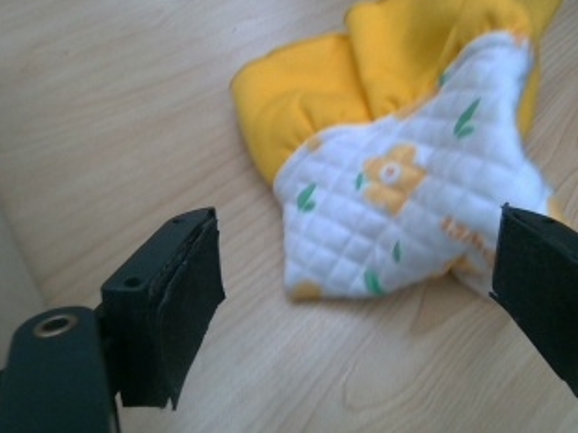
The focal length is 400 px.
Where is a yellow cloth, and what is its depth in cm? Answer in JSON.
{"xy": [337, 78], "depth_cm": 21.5}
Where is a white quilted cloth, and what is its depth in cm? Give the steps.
Pixel: (396, 186)
Edge pixels: (276, 183), (526, 158)
Span in pixels = √((526 − 276)² + (183 − 158)²) = 251 px
True span ≈ 10.8 cm
Distance from the camera = focal length × true span / span in pixels = 400 × 10.8 / 251 = 17.2 cm
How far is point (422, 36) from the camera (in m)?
0.198
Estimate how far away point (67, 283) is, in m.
0.186
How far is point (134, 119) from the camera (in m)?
0.240
